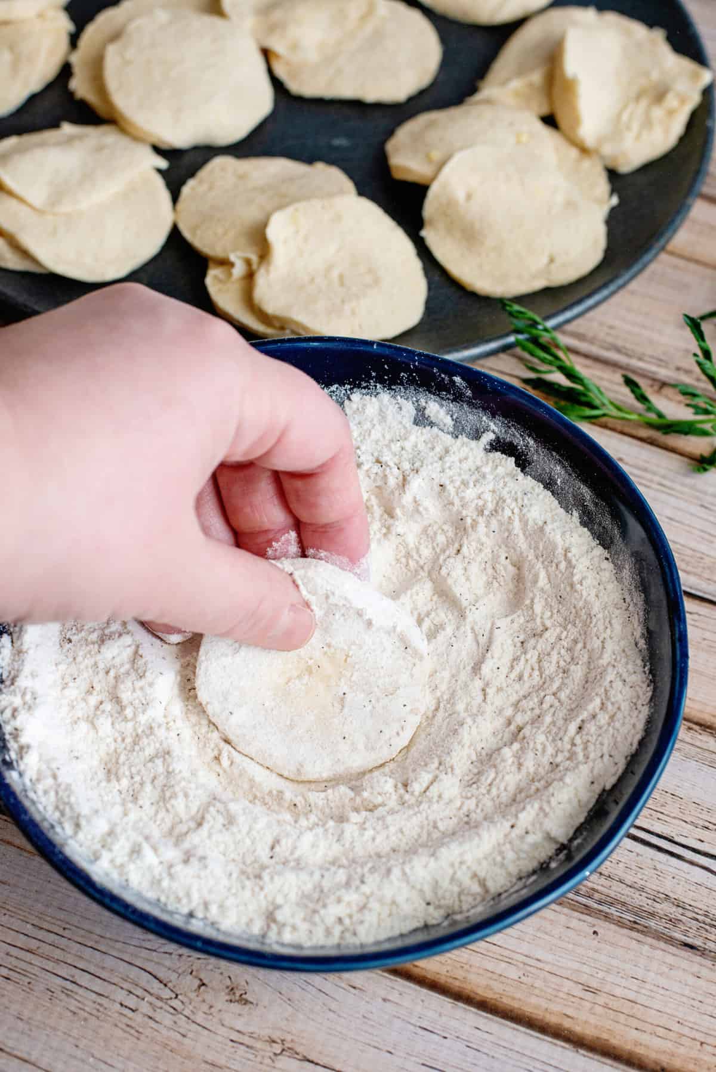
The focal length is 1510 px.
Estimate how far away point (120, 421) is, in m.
0.33
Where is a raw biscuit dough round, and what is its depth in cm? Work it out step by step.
Position in the image: (321, 683)
Edges: (220, 730), (422, 636)
Span in the image = sqrt((422 - 220)**2 + (730 - 636)**2) = 223 px
True span ~ 6.2 cm
Distance = focal length * true span / span in the image = 1510 * 6.2 / 223 = 42.0 cm
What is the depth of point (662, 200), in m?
0.57
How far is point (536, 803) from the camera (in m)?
0.39
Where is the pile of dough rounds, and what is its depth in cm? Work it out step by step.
Position in the image: (299, 251)
Edges: (181, 193), (423, 311)
Span in the image = sqrt((423 - 181)**2 + (311 - 193)**2) = 269 px
True span ~ 9.6 cm
Distance = focal length * true span / span in the image = 1510 * 9.6 / 269 = 53.9 cm
